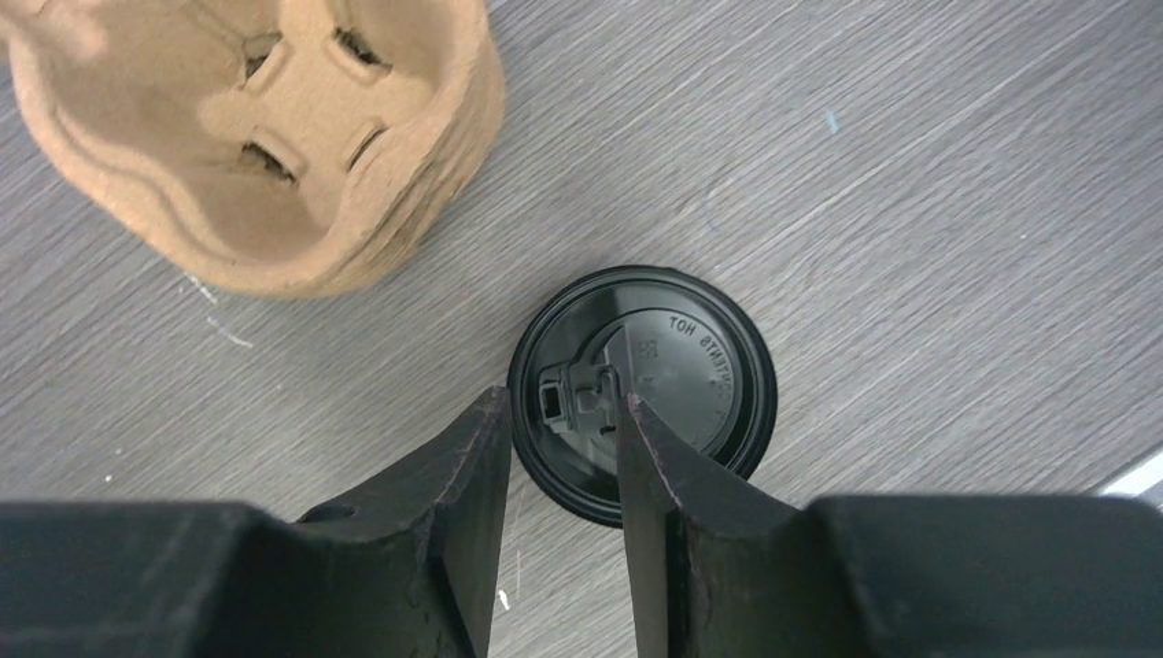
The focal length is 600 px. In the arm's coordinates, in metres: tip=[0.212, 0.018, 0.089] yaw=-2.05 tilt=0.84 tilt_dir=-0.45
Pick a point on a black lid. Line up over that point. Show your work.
Black lid: at (639, 332)
Where the gripper would land: (570, 382)
Offset right in the picture ≈ 0.024 m
Offset up in the picture ≈ 0.018 m
Picture right, in the arm's axes = (cos(yaw), sin(yaw)) = (cos(-2.05), sin(-2.05)) = (-0.461, -0.887)
Picture up, in the arm's axes = (-sin(yaw), cos(yaw)) = (0.887, -0.461)
Move = offset right · picture right + offset up · picture up = 0.024 · (-0.461, -0.887) + 0.018 · (0.887, -0.461) = (0.005, -0.030) m
Goal = tip + move = (0.212, 0.018) + (0.005, -0.030) = (0.217, -0.012) m
Distance to move = √(0.005² + (-0.030)²) = 0.030 m
Lined up before moving (within 0.02 m)? 0.030 ≥ 0.02, so no
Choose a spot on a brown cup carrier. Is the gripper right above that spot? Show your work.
Brown cup carrier: at (272, 126)
Where the gripper would land: (570, 382)
Offset right in the picture ≈ -0.094 m
Offset up in the picture ≈ 0.083 m
Picture right, in the arm's axes = (cos(yaw), sin(yaw)) = (cos(-2.05), sin(-2.05)) = (-0.461, -0.887)
Picture up, in the arm's axes = (-sin(yaw), cos(yaw)) = (0.887, -0.461)
Move = offset right · picture right + offset up · picture up = -0.094 · (-0.461, -0.887) + 0.083 · (0.887, -0.461) = (0.117, 0.045) m
Goal = tip + move = (0.212, 0.018) + (0.117, 0.045) = (0.329, 0.063) m
Distance to move = √(0.117² + 0.045²) = 0.125 m
Lined up (within 0.02 m)? 0.125 ≥ 0.02, so no
